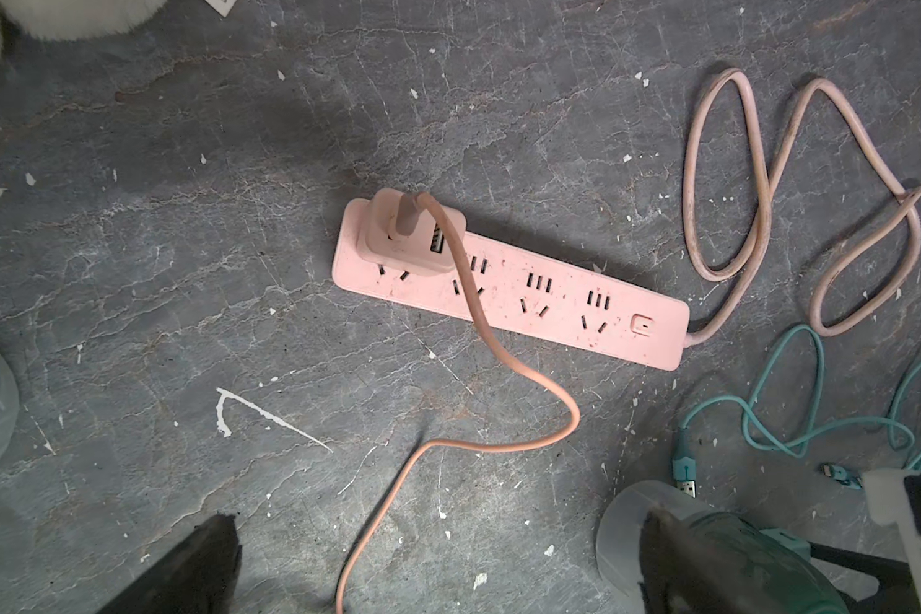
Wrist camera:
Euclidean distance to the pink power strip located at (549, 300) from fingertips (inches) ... 6.6
